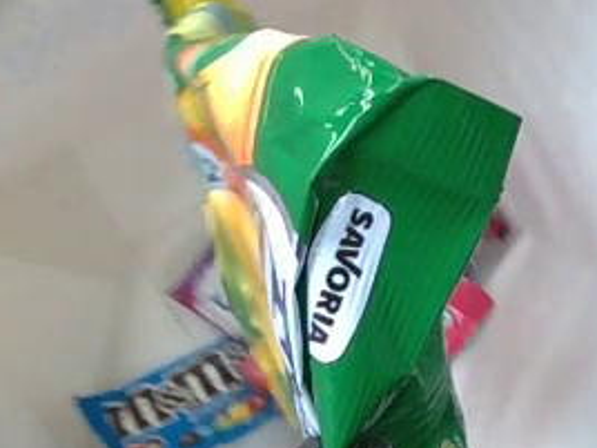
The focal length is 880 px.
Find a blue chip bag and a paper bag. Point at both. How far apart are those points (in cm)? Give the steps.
Blue chip bag: at (192, 404), depth ≈ 46.5 cm
Paper bag: at (85, 197), depth ≈ 41.5 cm
Gap in the image plane ≈ 11.0 cm
Depth gap = 46.5 - 41.5 = 5.0 cm
Straight-line distance = √(gap in the image plane² + depth gap²) = √(11.0² + 5.0²) = 12.1 cm
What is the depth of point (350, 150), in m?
0.11
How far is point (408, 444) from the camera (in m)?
0.14
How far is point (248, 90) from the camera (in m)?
0.12
